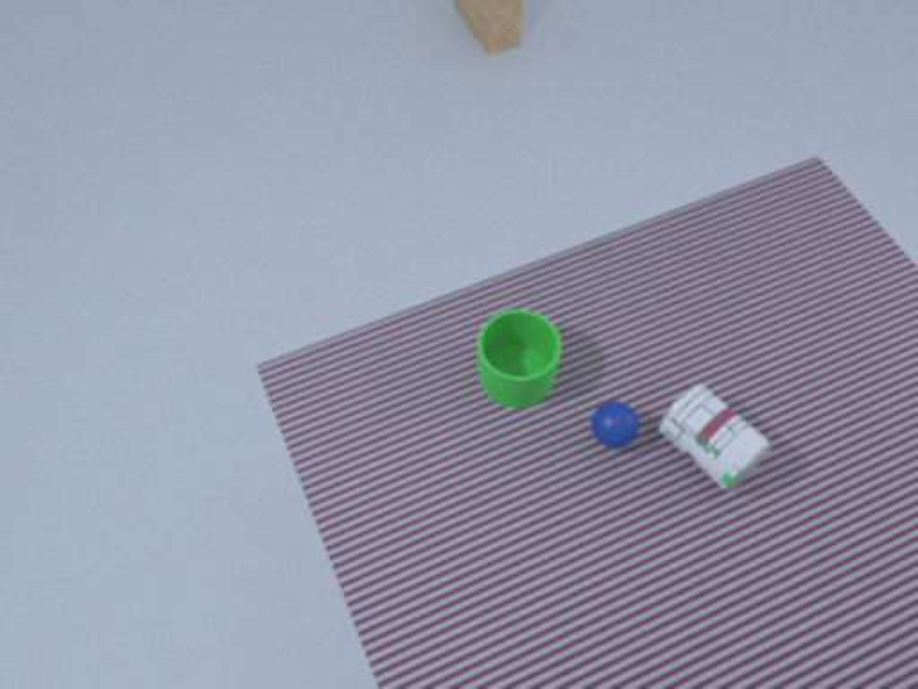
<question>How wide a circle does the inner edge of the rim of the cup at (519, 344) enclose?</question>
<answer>about 9.0 cm</answer>
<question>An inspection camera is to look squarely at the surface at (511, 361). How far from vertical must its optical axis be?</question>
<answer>about 0 degrees</answer>
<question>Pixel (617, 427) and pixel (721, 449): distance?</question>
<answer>about 11.7 cm</answer>
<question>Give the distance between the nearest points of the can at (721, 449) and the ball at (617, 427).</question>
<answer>about 2.3 cm</answer>
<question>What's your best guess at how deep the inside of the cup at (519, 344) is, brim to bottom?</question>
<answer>about 7.1 cm</answer>
